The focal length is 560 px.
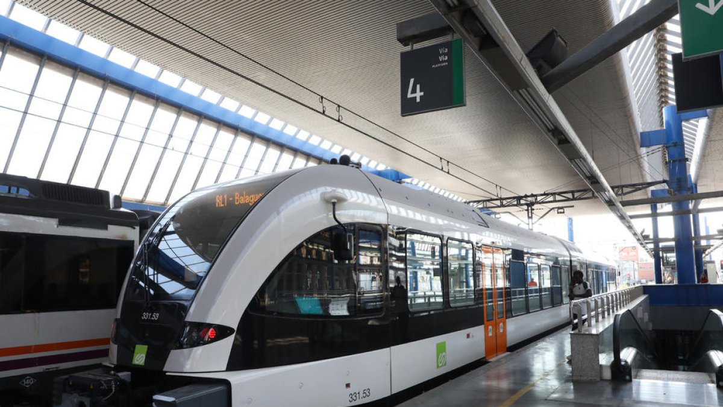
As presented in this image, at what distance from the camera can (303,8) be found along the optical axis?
1127cm

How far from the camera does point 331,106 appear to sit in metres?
17.8

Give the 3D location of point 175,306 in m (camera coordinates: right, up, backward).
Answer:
(-1.86, -1.03, -5.61)

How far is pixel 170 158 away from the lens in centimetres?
2638

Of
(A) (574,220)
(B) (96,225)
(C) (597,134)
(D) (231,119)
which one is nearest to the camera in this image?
(B) (96,225)

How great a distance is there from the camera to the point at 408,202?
8203mm

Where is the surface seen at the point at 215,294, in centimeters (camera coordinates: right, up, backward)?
(-140, -88, -538)

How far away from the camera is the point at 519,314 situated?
12.5 metres

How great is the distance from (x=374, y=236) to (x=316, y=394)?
2097 millimetres

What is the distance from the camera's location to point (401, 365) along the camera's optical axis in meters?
7.32

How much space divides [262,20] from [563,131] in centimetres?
648

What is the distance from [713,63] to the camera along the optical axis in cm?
906

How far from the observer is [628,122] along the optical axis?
62.1 ft

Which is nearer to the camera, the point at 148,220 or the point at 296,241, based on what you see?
the point at 296,241

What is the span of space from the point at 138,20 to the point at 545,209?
125 ft

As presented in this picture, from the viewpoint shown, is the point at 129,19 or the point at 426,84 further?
the point at 129,19

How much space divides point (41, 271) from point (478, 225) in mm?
7315

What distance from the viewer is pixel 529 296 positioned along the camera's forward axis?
13.3 metres

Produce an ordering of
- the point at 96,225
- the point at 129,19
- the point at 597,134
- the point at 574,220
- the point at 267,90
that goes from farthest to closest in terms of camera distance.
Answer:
the point at 574,220, the point at 597,134, the point at 267,90, the point at 129,19, the point at 96,225

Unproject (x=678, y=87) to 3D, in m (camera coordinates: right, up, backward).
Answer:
(5.14, 1.88, -9.08)

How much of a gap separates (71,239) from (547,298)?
1187 cm

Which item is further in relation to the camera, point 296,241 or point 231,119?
point 231,119

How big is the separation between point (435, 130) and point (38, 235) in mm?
14115
